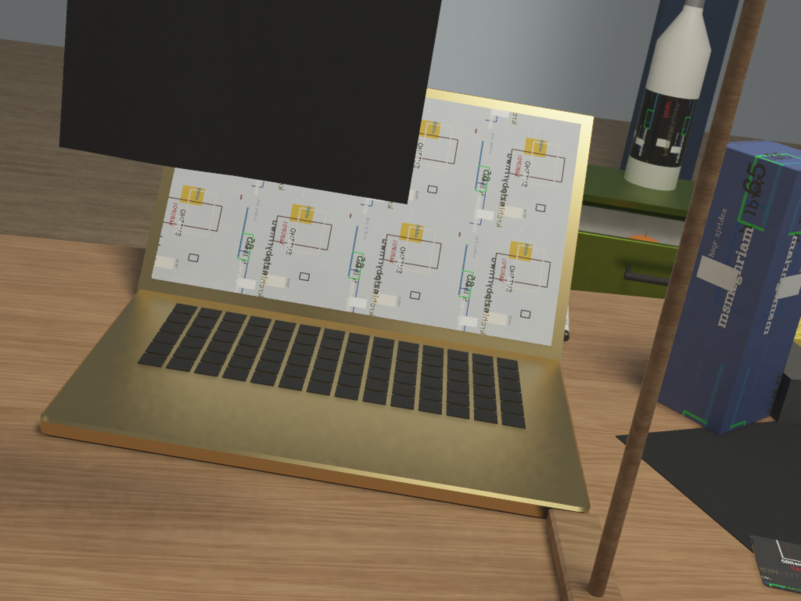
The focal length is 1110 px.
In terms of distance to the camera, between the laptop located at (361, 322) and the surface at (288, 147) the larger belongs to the laptop located at (361, 322).
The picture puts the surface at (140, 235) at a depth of 277.0 cm.
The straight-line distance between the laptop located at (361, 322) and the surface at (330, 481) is 22.3 cm.
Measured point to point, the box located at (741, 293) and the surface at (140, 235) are 218.3 cm apart.
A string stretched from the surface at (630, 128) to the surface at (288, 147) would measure 350.4 cm.
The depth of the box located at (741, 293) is 78.3 cm.
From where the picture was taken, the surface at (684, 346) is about 82.4 cm away.
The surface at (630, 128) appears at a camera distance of 384.6 cm.
